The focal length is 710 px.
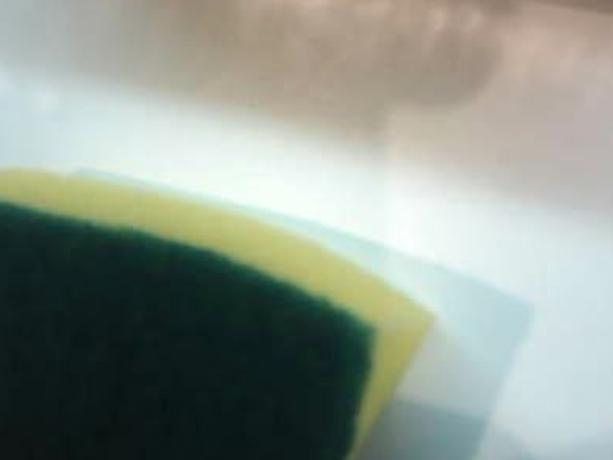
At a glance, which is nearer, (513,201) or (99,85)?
(513,201)

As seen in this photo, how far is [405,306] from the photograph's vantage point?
0.098 m

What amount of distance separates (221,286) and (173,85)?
3.5 centimetres

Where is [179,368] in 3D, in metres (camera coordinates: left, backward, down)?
(0.018, -0.104, 0.020)

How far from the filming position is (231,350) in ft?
0.330

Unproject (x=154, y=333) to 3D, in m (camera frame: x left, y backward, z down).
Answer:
(0.023, -0.105, 0.015)

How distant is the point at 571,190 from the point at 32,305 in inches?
3.28

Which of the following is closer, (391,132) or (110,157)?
(391,132)

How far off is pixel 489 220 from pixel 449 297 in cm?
1.2

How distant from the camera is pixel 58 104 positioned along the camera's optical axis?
0.404ft

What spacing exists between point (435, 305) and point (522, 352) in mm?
12

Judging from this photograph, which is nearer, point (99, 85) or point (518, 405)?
point (518, 405)

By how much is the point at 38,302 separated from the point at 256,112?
0.047 m

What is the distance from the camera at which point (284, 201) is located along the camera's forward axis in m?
0.105

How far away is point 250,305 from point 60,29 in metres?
0.062

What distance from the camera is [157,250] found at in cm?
10.6

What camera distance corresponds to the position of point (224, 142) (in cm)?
10.9

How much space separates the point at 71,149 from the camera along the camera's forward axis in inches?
4.81

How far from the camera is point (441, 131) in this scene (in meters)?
0.095

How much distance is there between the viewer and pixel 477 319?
94 millimetres

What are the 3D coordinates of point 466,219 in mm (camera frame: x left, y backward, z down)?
(-21, -94, -1)
